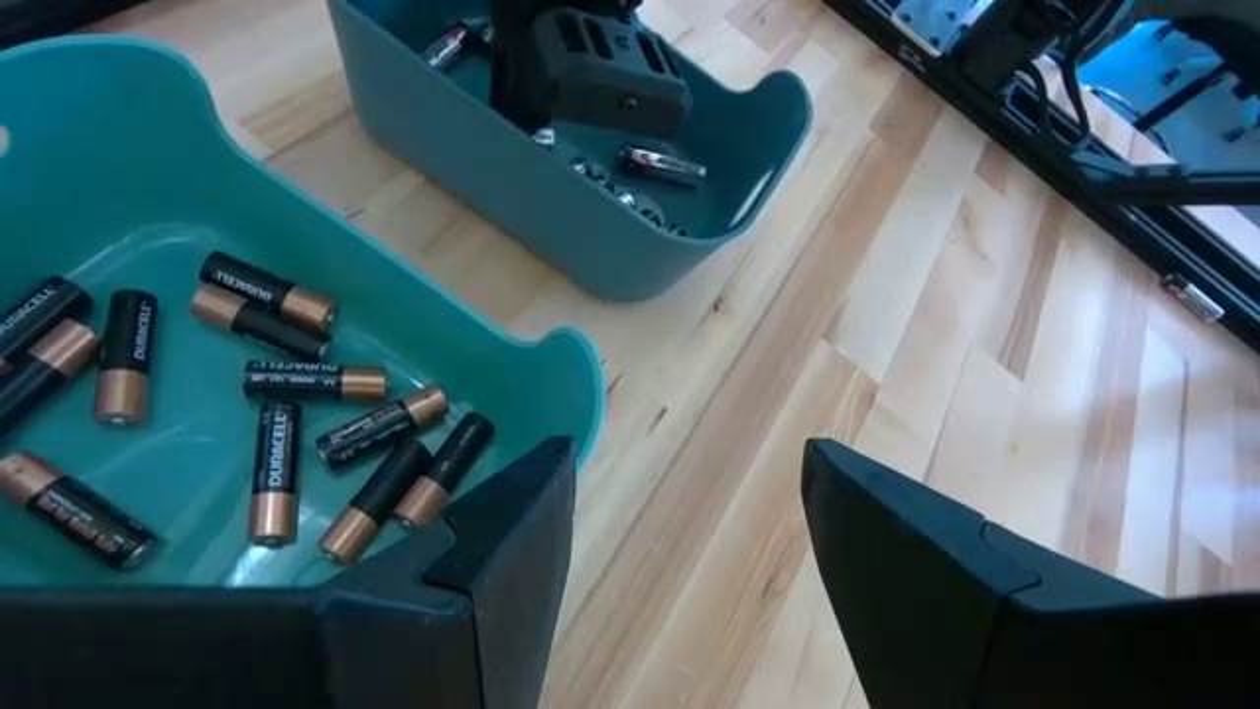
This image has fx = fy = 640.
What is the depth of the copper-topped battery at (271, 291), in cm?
23.7
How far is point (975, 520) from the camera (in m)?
0.075
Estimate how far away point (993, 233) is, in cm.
46.5
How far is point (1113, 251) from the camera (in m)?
0.516
